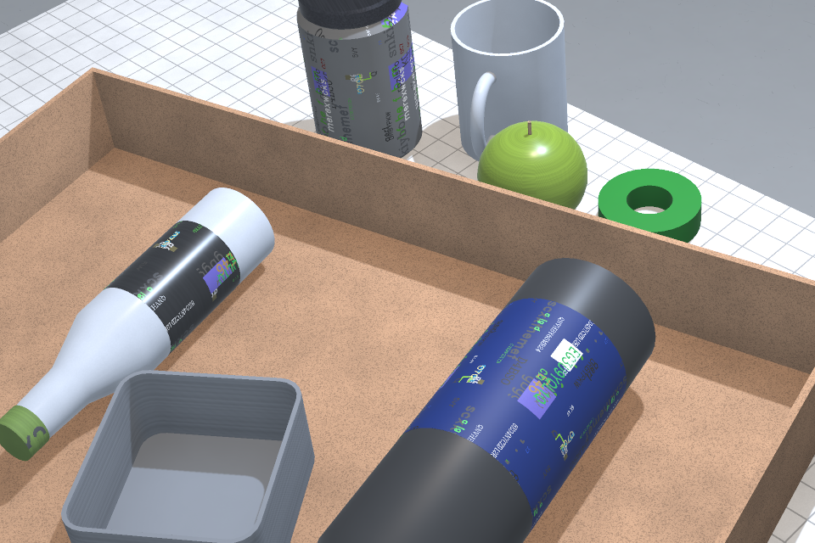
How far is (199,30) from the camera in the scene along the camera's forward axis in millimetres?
1296

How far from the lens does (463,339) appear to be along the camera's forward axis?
96.0cm

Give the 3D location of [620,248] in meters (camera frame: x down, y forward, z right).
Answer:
(-0.015, 0.928, 0.134)

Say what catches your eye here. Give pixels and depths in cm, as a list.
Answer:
- mug (508, 77): 104.6 cm
- bin (193, 462): 89.8 cm

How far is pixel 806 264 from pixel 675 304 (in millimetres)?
115

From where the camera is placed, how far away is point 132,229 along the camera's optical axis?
1.08 meters

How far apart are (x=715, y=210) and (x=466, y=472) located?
0.36 meters

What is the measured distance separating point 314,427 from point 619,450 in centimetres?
18.8

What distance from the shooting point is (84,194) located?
1.12 m

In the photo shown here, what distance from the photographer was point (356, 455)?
893 mm

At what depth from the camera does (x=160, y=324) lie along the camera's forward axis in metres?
0.94

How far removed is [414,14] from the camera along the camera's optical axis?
2894mm

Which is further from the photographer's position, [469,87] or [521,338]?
[469,87]

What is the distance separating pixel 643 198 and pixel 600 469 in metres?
0.25

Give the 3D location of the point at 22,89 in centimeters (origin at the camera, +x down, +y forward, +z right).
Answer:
(-15.5, 125.1, -32.8)

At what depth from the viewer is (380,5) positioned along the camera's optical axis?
3.382 feet

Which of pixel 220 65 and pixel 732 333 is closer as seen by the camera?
pixel 732 333

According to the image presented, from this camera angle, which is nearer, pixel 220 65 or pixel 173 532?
pixel 173 532
